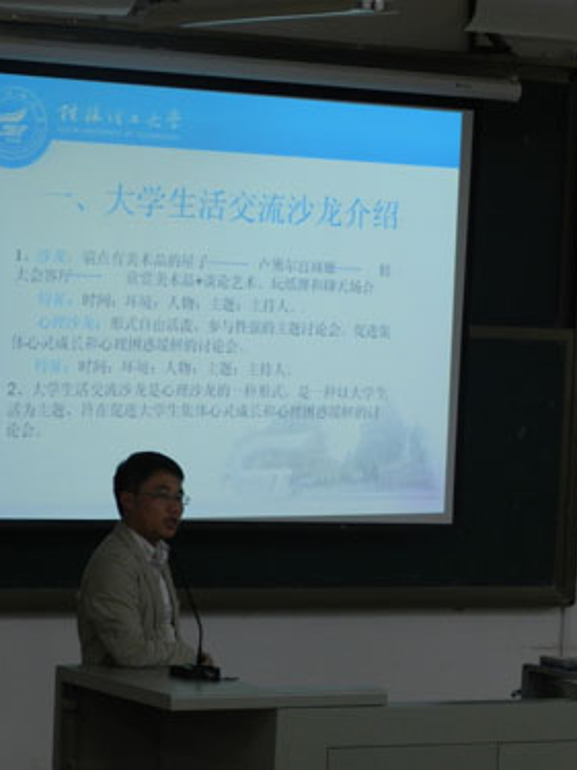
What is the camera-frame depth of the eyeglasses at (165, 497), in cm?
970.0
